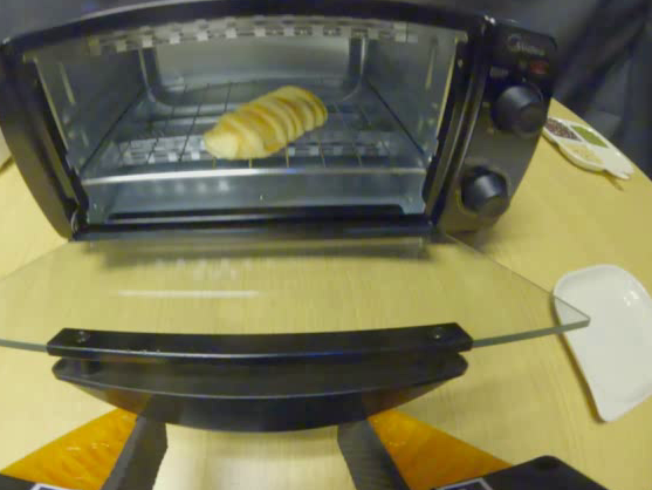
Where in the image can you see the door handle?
[258,342]

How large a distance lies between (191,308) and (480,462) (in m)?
0.21

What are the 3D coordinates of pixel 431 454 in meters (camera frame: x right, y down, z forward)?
(0.035, 0.070, 0.096)

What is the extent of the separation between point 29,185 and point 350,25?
234 mm

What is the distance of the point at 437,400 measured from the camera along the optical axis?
20.8 centimetres

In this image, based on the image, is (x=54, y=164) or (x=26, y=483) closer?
(x=26, y=483)

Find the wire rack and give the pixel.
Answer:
(193, 150)

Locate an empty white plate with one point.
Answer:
(617, 339)

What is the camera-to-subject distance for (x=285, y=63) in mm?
396

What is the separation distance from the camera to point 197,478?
16.1 cm

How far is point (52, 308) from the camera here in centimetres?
22.9

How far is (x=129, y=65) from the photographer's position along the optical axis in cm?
29.1

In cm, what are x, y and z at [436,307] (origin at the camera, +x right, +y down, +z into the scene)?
(7.9, 4.9, 26.2)

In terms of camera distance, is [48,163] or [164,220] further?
[164,220]

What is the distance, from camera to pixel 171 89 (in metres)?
0.38

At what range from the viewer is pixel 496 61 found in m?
0.19

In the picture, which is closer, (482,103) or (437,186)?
(482,103)

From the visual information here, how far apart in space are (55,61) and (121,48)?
4.7 centimetres

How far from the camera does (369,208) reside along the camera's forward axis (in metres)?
0.28

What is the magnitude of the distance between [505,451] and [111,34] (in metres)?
0.35

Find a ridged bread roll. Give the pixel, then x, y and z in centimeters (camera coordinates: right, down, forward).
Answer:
[267, 123], at (-3.7, -9.5, 24.8)
